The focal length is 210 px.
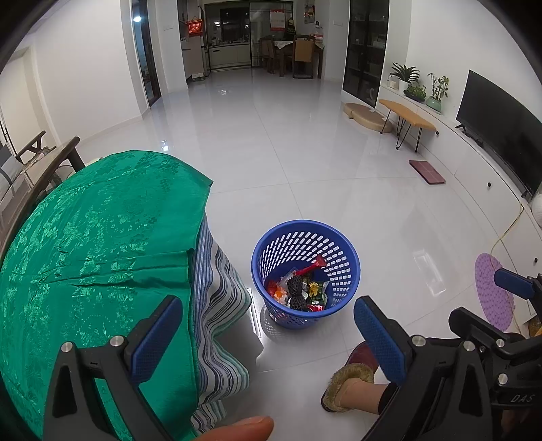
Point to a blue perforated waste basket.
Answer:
(342, 271)

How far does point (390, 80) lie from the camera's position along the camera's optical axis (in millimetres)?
1380

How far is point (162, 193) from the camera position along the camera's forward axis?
28.9 centimetres

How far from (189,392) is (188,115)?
7.373 feet

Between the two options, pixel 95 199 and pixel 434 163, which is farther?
pixel 434 163

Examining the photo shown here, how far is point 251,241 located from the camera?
2.669 ft

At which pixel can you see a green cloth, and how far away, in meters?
[95,244], 0.230 meters

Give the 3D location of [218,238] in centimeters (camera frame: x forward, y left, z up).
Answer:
(82.2, 19.6, -1.4)

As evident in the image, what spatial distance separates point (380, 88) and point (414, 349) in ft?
8.065

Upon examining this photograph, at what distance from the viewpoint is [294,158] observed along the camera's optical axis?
3.854ft

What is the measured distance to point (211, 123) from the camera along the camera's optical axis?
1560 millimetres

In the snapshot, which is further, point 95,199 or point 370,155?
point 370,155

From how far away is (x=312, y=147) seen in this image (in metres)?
1.271

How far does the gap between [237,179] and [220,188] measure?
0.349ft

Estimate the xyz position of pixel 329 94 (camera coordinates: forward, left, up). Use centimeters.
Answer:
(224.8, -83.0, 188.8)

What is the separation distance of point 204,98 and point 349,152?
1993 mm

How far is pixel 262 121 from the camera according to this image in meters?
1.551

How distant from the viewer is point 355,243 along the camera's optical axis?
80.7cm

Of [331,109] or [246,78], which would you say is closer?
[331,109]
